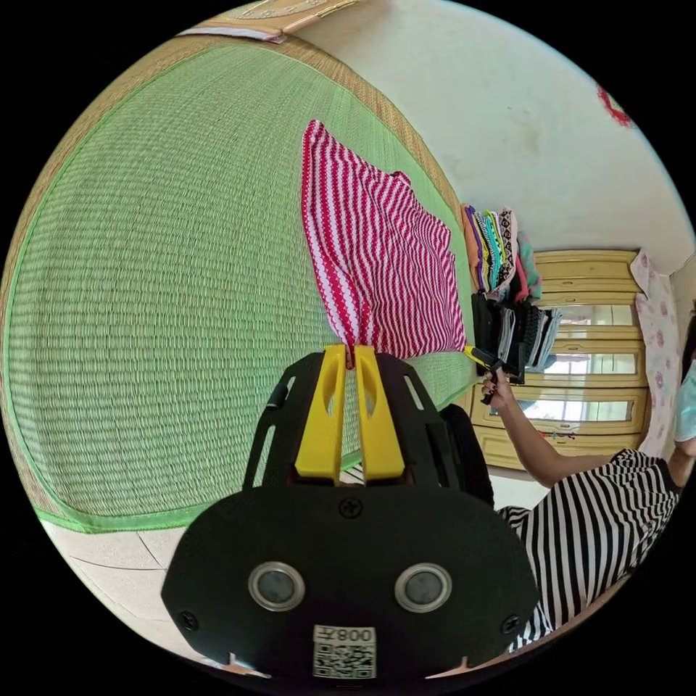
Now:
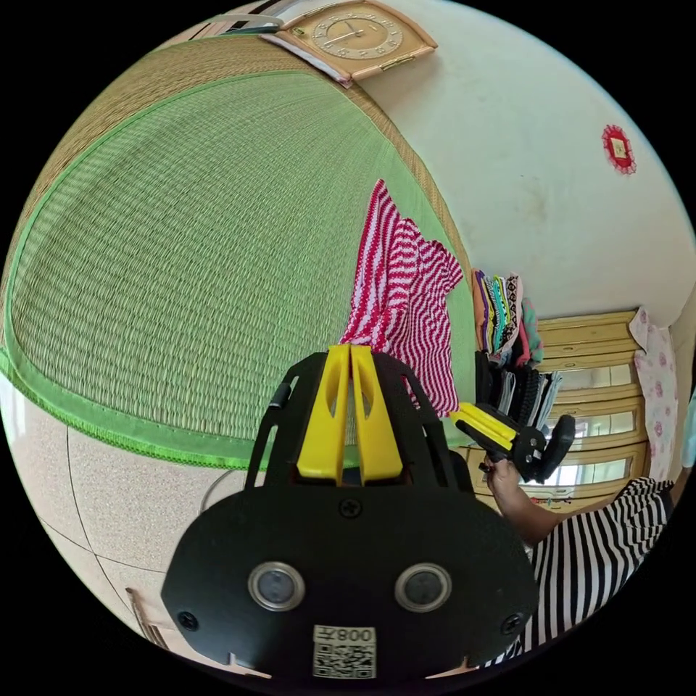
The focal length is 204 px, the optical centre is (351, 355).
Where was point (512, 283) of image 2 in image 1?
[505, 218]
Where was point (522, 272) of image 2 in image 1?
[515, 205]
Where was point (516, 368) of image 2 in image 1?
[515, 304]
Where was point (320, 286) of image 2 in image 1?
[284, 329]
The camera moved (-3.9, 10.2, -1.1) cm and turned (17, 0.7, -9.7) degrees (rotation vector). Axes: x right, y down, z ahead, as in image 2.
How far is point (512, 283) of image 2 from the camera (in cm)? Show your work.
Same point in image 1: (505, 218)
Lens distortion: too large to triangulate
Estimated depth ~ 101.6 cm
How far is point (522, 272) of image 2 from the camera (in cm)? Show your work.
Same point in image 1: (515, 205)
Lens distortion: too large to triangulate
Estimated depth ~ 110.4 cm
